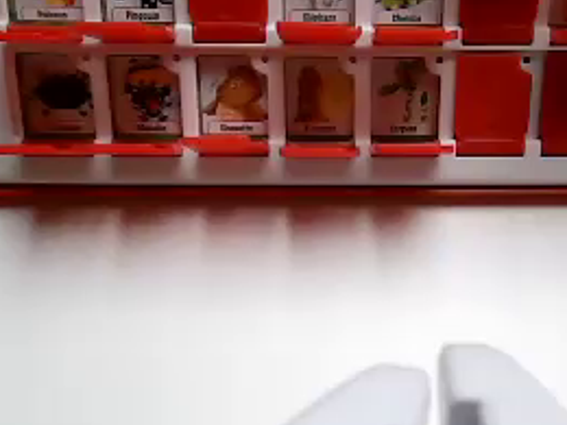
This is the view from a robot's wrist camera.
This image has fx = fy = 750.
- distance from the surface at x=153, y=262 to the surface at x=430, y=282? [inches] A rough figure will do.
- The distance is about 4 in.
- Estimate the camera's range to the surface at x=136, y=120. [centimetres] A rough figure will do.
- It's about 29 cm away.
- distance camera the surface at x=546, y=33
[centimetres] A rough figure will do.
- Its depth is about 27 cm.
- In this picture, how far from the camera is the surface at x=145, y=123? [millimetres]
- The surface at x=145, y=123 sits about 290 mm away.
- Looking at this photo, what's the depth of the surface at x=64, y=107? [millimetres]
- 290 mm, roughly.
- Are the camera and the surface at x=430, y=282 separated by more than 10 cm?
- Yep.
